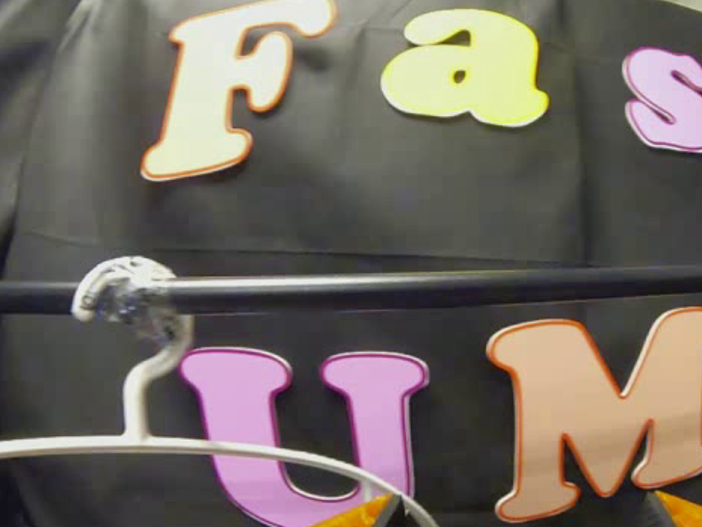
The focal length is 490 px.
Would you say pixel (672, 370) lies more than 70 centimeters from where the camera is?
no
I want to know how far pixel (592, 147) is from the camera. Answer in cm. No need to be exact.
53 centimeters
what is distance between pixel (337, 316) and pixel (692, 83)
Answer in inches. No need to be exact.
24 inches
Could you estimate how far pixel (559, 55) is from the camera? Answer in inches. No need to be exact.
22 inches
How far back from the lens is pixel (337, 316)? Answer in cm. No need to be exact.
54 centimeters
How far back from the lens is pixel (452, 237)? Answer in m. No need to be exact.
0.53 meters
